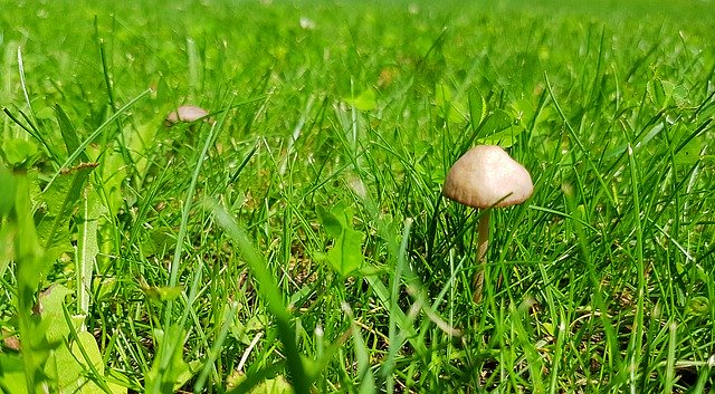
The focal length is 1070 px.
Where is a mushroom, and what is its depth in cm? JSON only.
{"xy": [486, 191], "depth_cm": 27.0}
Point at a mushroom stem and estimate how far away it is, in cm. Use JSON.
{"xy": [482, 256], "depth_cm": 27.7}
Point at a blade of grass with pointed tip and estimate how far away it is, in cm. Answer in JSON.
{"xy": [95, 136], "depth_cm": 28.0}
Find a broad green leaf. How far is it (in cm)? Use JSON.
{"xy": [87, 247], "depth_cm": 27.5}
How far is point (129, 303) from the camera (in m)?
0.272
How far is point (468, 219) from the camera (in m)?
0.304
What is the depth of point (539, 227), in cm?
29.6
